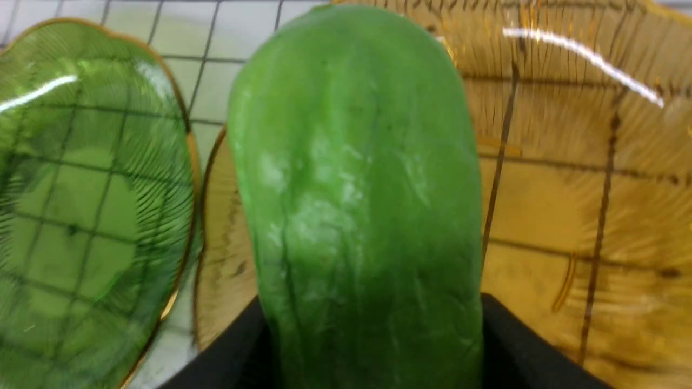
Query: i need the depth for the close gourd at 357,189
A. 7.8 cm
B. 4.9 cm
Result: A
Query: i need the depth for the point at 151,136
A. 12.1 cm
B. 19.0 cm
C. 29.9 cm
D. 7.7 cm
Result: C
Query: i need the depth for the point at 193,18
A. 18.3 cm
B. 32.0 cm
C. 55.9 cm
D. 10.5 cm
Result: B
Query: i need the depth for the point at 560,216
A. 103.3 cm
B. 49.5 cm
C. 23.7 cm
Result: C
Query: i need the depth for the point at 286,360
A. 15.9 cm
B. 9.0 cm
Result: B
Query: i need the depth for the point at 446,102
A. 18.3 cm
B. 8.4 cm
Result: B
